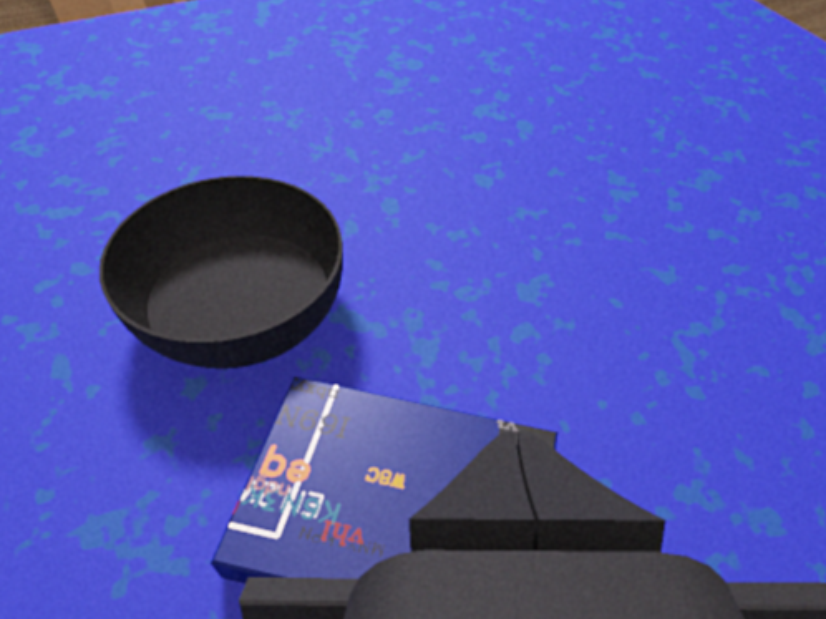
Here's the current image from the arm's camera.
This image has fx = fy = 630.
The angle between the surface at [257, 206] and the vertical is 15 degrees.
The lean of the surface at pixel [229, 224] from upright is 29 degrees.
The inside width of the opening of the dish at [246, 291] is 7.0 cm.
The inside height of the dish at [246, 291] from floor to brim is 2.2 cm.
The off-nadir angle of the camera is 40 degrees.
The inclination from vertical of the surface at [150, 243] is 16 degrees.
